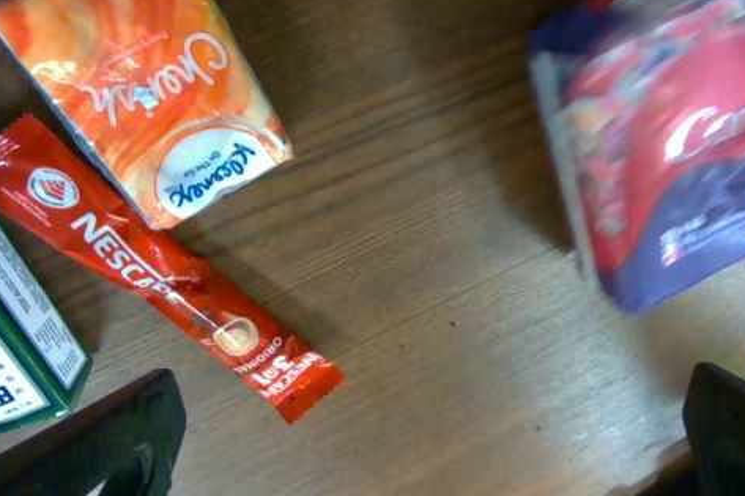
Vertical direction in the photo, the small green carton @ [11, 359] to the red packet @ [24, 172]: up.
To line the small green carton @ [11, 359] up with the gripper, the robot's other arm would have to move it in this image to the right.
The direction the red packet @ [24, 172] must move sideways to be horizontally centred in the image is right.
